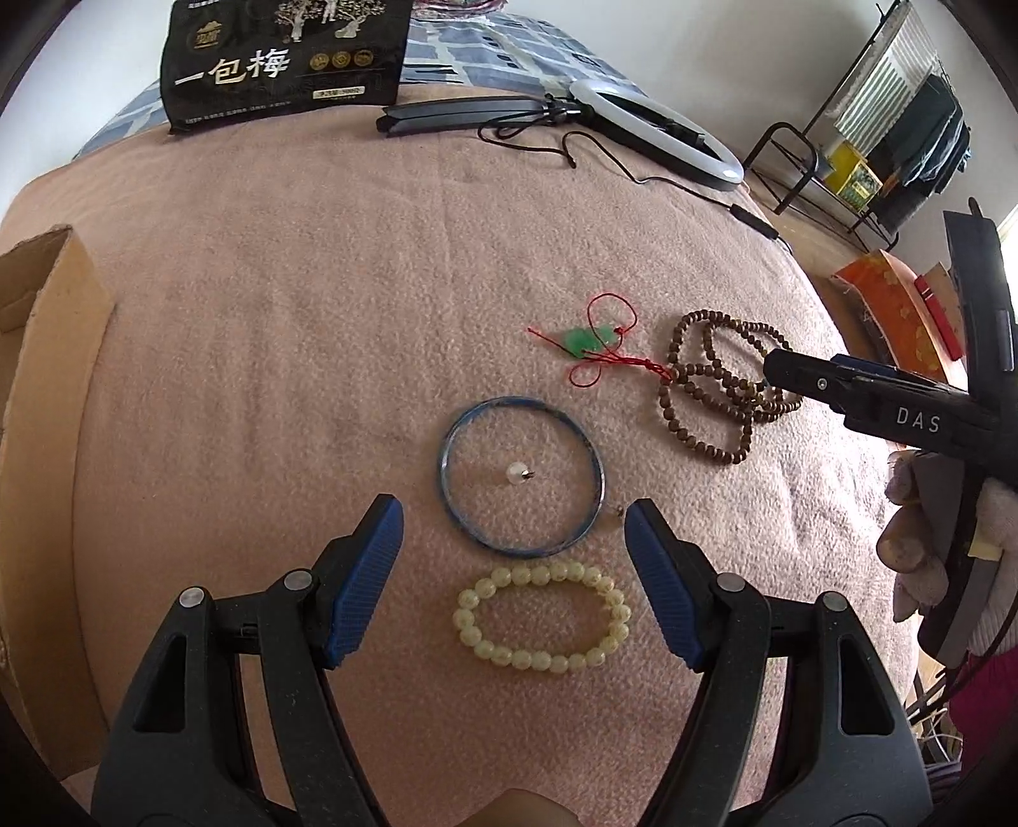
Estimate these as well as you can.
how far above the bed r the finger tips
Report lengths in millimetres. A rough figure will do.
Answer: 22 mm
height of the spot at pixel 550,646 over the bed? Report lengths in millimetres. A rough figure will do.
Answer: 0 mm
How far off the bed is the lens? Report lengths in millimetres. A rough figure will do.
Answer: 150 mm
